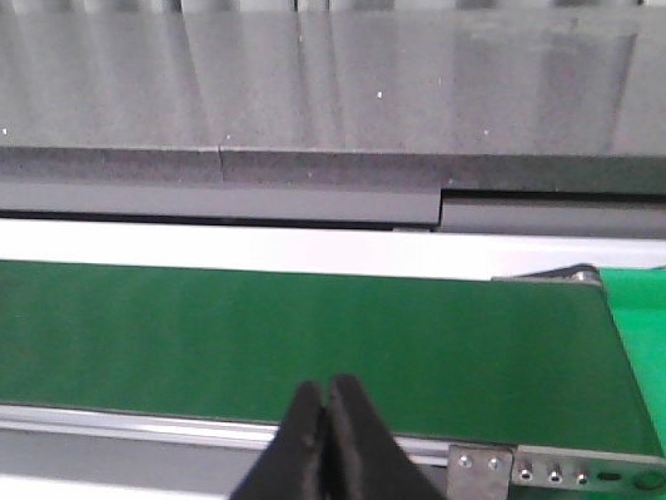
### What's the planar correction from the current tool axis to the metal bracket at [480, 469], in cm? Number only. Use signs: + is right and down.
8.1, 14.8

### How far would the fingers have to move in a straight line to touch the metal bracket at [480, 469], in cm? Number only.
23.8

